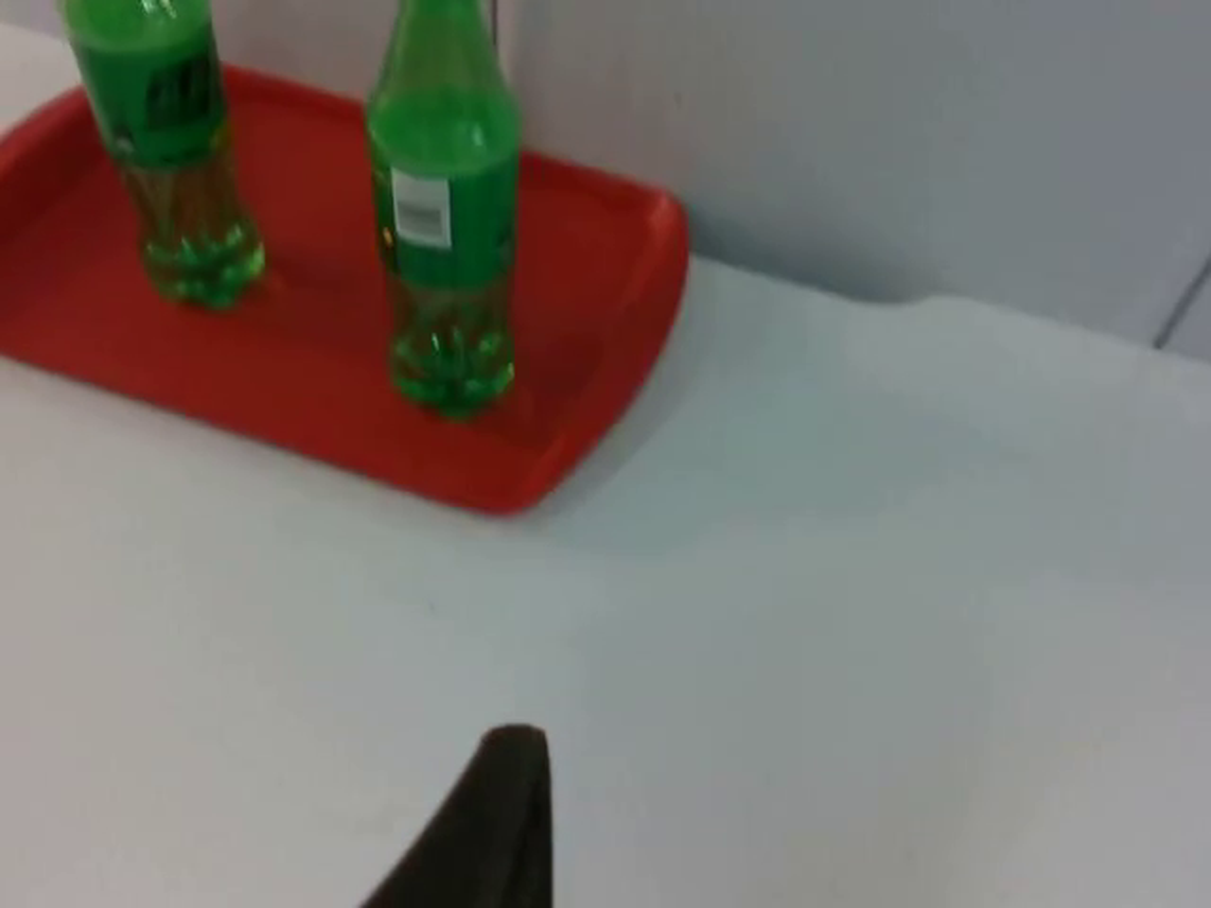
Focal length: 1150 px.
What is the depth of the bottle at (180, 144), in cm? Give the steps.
Real span ≈ 5.4 cm
Edge pixels: (113, 160), (229, 134)
Apparent span = √((229 - 113)² + (160 - 134)²) = 119 px
Depth = focal length × real span / apparent span = 1150 × 5.4 / 119 = 52.2 cm
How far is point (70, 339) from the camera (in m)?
0.593
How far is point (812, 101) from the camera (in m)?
0.595
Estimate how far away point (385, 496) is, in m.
0.552
